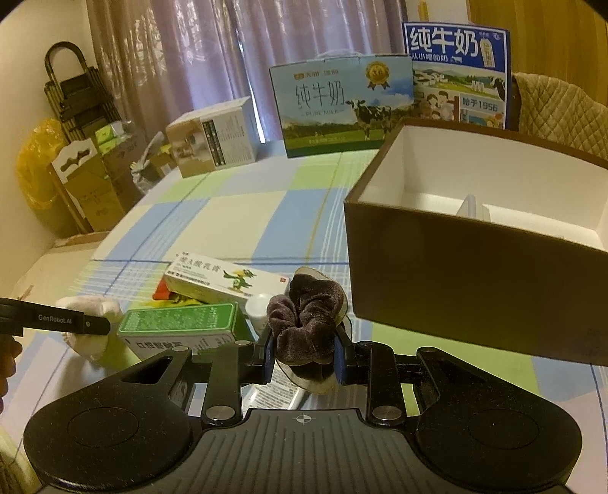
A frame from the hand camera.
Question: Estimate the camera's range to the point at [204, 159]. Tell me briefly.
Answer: Maybe 0.576 m.

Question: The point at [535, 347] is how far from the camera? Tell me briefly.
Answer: 0.173 m.

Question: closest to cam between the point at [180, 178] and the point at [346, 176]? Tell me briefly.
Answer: The closer one is the point at [346, 176].

